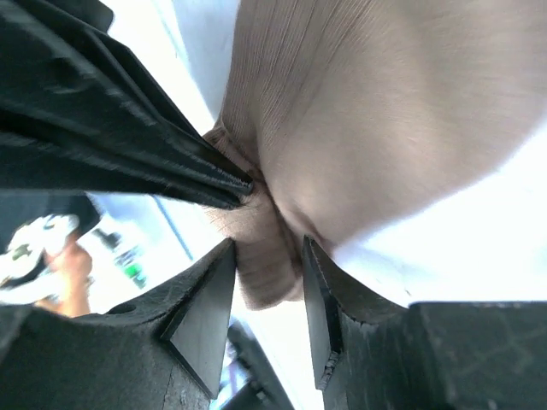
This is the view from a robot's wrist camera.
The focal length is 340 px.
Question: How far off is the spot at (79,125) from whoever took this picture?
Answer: 8.8cm

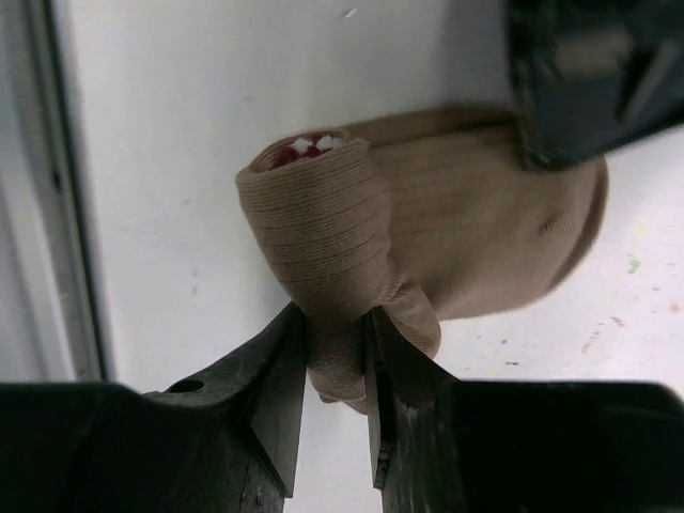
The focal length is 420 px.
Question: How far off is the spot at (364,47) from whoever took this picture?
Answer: 12.6cm

